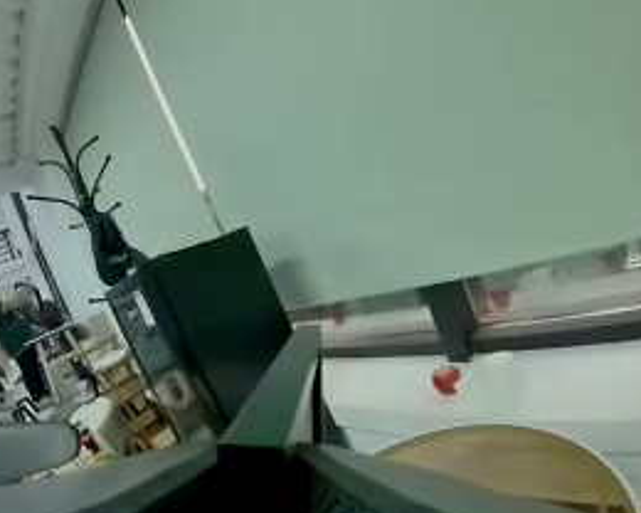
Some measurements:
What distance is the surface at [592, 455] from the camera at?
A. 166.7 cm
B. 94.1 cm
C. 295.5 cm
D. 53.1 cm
D
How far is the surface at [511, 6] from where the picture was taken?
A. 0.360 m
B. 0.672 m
B
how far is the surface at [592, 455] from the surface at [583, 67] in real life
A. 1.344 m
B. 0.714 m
B
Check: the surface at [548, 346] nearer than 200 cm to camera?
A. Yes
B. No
A
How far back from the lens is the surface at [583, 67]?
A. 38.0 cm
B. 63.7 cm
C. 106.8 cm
B
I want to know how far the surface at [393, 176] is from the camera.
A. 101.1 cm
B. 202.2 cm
A
